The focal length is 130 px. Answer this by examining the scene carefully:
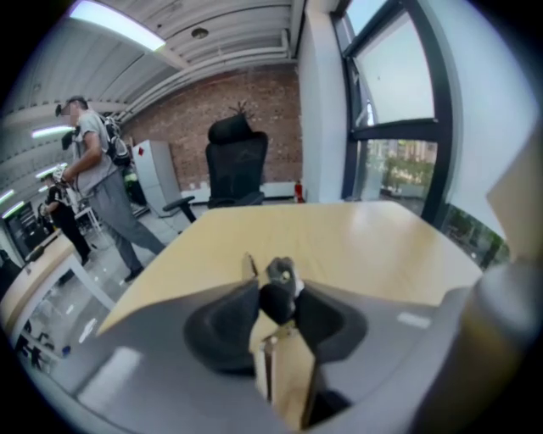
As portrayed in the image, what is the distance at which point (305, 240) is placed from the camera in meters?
0.215

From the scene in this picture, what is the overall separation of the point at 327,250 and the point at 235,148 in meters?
0.844

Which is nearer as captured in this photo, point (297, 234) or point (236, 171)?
point (297, 234)

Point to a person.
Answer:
(97,182)

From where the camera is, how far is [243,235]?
246 millimetres

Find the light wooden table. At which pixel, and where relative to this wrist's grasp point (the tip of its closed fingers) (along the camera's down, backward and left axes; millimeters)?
[373, 245], offset (-5, -70, -161)

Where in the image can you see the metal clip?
(280, 273)

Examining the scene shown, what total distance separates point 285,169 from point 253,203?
195.8 centimetres

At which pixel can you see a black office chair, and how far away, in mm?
[237,166], 802 mm

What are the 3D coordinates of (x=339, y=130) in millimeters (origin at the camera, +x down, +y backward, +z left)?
(-804, -983, -621)

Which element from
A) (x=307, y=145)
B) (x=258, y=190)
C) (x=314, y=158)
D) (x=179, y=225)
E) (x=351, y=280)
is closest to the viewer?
(x=351, y=280)

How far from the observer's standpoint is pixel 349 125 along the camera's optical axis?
0.927 m

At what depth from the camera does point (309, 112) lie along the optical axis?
1345 mm

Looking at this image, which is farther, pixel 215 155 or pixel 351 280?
pixel 215 155

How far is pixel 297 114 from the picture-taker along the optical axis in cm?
179.9

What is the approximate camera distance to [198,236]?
25.6 cm

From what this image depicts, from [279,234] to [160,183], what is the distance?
273.0cm

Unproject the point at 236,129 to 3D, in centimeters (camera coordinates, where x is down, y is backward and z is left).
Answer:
(-55.0, -69.4, 23.1)

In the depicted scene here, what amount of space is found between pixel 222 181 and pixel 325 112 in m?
1.089

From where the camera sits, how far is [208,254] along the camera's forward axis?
20.1 cm

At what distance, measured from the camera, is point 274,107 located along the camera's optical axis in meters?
1.757
